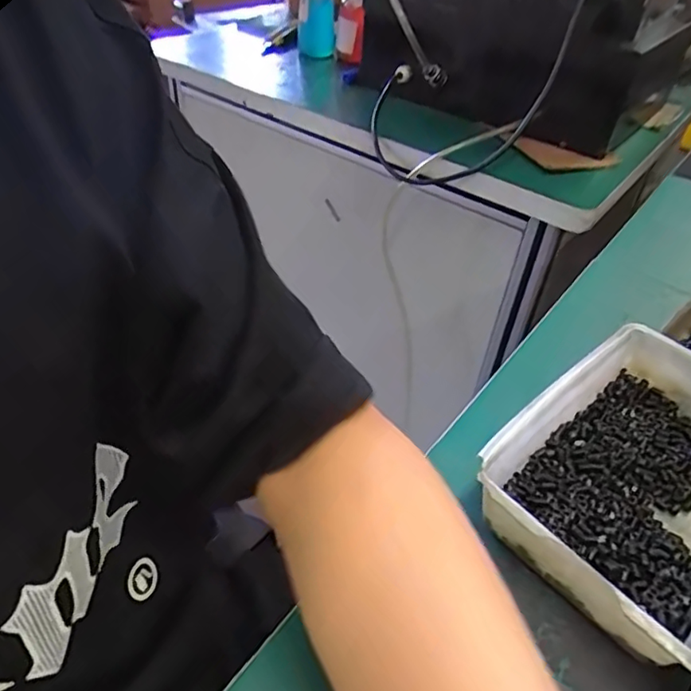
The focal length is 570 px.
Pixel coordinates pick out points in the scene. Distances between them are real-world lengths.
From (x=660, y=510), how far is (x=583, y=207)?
1.212 ft

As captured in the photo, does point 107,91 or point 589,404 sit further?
point 589,404

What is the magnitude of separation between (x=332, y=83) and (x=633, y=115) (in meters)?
0.48

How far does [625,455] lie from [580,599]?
113mm

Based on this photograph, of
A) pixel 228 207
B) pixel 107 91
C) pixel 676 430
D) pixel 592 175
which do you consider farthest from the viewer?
pixel 592 175

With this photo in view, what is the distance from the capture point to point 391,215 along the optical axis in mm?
818

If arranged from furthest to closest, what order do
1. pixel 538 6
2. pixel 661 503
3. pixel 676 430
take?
1. pixel 538 6
2. pixel 676 430
3. pixel 661 503

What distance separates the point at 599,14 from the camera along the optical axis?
68.9 cm

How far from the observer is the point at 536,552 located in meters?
0.32

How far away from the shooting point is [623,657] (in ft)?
0.98

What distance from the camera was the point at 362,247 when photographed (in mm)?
902

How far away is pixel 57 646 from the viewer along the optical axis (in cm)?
22.4

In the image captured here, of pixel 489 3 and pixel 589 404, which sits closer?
pixel 589 404

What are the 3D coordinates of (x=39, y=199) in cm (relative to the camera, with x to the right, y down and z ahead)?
(-9.5, -4.5, 17.5)

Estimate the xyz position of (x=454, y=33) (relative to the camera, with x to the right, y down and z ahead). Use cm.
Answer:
(16.1, -46.1, 82.9)

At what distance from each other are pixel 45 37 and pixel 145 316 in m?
0.09

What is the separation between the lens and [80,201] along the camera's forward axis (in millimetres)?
184

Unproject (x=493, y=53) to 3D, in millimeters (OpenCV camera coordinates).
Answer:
(226, -446, 860)

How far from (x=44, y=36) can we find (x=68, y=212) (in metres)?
0.06

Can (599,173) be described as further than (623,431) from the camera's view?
Yes

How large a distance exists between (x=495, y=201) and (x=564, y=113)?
0.840 feet

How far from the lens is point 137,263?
0.19 metres

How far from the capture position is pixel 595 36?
0.69 m
